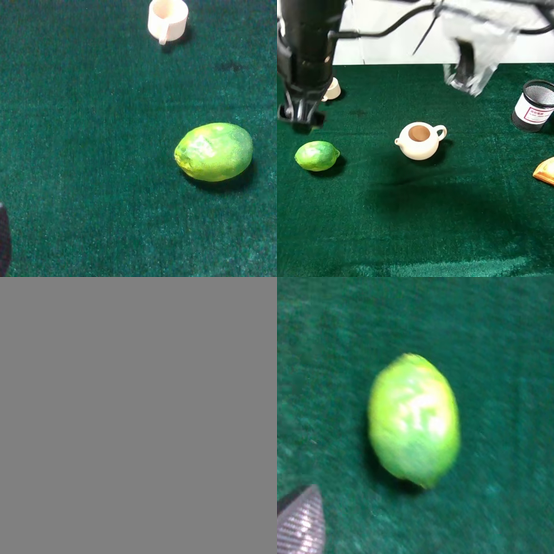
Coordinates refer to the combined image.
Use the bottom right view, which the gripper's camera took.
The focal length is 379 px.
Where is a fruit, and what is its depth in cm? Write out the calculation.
Pixel: (413, 419)
Endpoints: (411, 354), (415, 484)
Span in the image = sqrt((415 - 411)**2 + (484 - 354)**2) = 130 px
Actual span ~ 8.4 cm
Distance from the camera = focal length * actual span / span in the image = 379 * 8.4 / 130 = 24.5 cm
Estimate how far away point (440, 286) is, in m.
0.301
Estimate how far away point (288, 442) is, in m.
0.272
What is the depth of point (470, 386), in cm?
30.2
